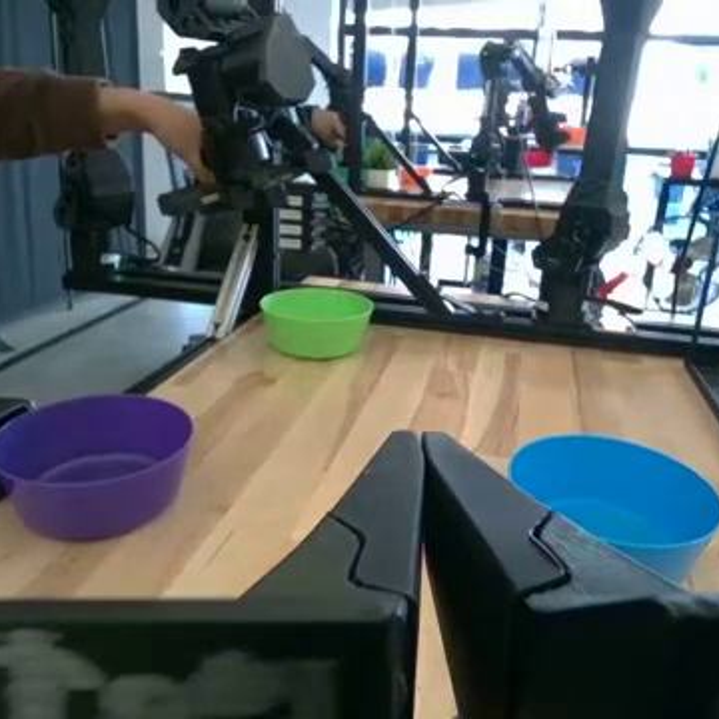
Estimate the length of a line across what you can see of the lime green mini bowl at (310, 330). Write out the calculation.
Physical span ≈ 10.5 cm
Opposite edges: (266, 323), (368, 323)
Apparent span = 368 - 266 = 102 px
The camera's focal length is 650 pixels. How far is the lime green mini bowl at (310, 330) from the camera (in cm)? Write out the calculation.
Distance from the camera = focal length × physical span / apparent span = 650 × 10.5 / 102 = 66.9 cm
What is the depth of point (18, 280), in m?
3.176
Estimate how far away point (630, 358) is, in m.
0.710
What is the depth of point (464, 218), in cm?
170.8
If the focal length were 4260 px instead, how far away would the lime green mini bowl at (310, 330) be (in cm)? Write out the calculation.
Distance from the camera = focal length × physical span / apparent span = 4260 × 10.5 / 102 = 438.5 cm
